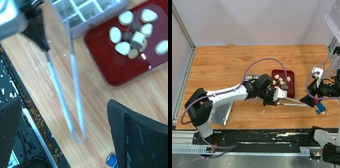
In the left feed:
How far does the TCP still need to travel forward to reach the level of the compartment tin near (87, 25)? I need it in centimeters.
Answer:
27.0
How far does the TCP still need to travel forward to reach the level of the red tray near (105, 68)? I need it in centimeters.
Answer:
19.9
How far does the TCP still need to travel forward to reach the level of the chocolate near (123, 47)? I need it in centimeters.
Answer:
22.4
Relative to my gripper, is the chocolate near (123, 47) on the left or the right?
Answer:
right
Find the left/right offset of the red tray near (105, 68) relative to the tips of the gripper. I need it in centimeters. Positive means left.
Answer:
-9.8
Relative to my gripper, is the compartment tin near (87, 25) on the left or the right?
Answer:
right
